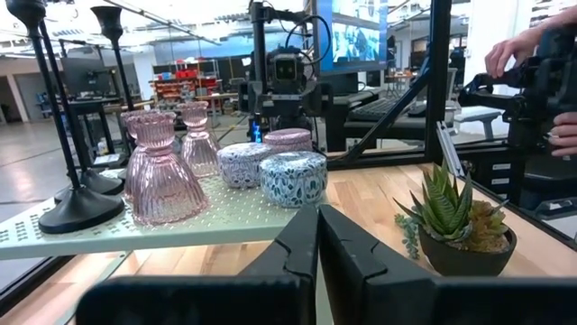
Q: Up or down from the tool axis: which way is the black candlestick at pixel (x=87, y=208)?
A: Down.
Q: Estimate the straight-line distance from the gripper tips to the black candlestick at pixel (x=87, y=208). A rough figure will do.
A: 270 mm.
